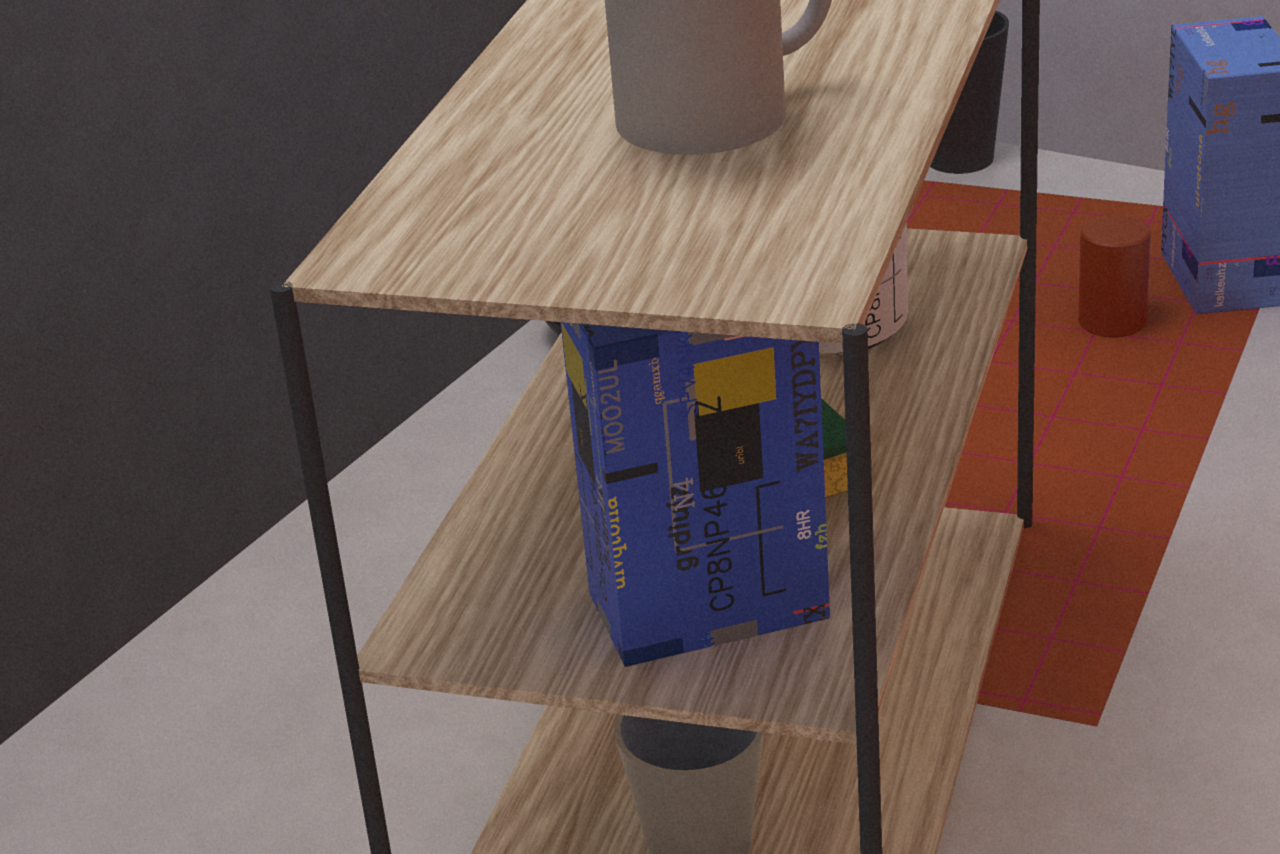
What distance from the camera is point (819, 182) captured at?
3.166 feet

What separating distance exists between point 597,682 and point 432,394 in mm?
1076

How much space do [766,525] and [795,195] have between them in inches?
5.54

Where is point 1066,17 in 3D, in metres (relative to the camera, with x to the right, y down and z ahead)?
(0.367, -0.352, 2.013)

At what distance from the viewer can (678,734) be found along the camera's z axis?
1.187 metres

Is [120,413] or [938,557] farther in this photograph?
[120,413]

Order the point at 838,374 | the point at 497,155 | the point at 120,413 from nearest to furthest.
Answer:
1. the point at 497,155
2. the point at 838,374
3. the point at 120,413

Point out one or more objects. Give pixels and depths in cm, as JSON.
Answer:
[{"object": "cup", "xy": [691, 796], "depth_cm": 112.5}, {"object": "box", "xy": [698, 484], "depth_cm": 97.0}]

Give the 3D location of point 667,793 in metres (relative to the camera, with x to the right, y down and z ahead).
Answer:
(0.013, 0.176, 1.127)

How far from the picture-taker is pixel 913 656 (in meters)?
1.307

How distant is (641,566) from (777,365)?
0.105m

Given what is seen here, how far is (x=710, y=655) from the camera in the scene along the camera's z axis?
39.74 inches

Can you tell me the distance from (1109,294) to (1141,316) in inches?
1.29

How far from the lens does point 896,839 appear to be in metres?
1.180

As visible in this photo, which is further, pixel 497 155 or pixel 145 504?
pixel 145 504

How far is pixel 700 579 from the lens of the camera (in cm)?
99.4

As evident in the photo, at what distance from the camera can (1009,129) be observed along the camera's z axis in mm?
2097

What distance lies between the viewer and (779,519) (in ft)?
3.249
